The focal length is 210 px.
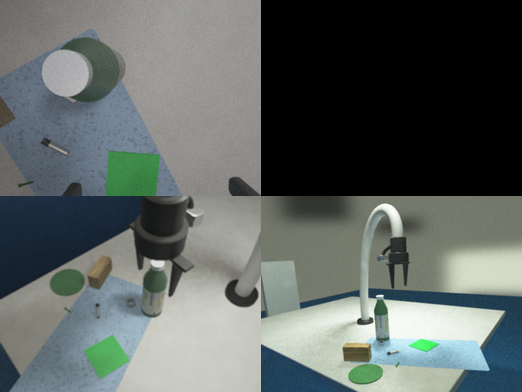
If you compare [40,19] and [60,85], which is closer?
[60,85]

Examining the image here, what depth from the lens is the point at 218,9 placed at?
302 mm

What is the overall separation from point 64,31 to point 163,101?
183mm

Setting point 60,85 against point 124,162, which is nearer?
point 60,85

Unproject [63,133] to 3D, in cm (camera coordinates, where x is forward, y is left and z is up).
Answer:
(33.9, 10.7, -5.7)

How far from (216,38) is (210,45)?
0.013 metres

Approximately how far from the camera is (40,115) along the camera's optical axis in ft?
1.099

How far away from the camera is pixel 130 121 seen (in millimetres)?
332

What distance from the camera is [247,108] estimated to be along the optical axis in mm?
324

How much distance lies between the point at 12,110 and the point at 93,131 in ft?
0.428

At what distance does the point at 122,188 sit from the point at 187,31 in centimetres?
27.0

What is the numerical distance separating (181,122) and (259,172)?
15.6cm

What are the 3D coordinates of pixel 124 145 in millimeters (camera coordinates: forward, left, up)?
(339, 10, -77)

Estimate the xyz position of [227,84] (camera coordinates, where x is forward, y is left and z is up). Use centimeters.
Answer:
(31.9, -15.0, 2.0)

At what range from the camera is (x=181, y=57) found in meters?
0.314

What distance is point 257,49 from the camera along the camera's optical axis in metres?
0.309

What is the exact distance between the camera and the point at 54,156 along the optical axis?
0.345 metres

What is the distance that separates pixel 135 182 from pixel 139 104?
0.426 feet

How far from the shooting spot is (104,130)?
0.336m

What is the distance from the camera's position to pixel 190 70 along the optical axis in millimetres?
317
